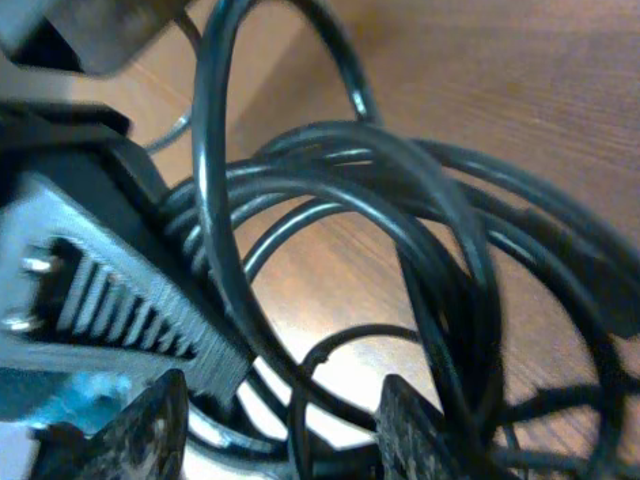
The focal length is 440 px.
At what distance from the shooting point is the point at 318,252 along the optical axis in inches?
19.45

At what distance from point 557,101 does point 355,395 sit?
0.29 meters

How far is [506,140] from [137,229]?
0.34 metres

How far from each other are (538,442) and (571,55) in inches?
11.87

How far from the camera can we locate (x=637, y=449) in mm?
231

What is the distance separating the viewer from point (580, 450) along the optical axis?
246 millimetres

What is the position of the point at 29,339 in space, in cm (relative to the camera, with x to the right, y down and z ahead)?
(-8.2, 2.8, 11.7)

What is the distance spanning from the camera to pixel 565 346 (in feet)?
0.90

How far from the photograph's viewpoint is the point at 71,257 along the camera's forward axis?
11.3cm

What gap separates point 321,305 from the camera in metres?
0.45

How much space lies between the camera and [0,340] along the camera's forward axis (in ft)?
0.38

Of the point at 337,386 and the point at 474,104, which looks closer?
the point at 337,386

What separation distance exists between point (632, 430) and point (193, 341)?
23.5cm

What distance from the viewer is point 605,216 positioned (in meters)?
0.30

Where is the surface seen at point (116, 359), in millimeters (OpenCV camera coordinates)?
(-59, 35, 124)

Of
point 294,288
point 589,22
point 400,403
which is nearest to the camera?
point 400,403

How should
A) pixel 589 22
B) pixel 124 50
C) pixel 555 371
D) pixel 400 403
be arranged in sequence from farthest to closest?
pixel 589 22, pixel 555 371, pixel 124 50, pixel 400 403

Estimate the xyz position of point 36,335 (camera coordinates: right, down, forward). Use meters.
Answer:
(-0.080, 0.027, 0.118)

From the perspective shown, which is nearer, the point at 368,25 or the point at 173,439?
the point at 173,439

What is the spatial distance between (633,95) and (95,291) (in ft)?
1.19

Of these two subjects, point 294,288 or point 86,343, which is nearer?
point 86,343

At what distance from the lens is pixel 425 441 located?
67 millimetres

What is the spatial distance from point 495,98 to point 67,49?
390mm
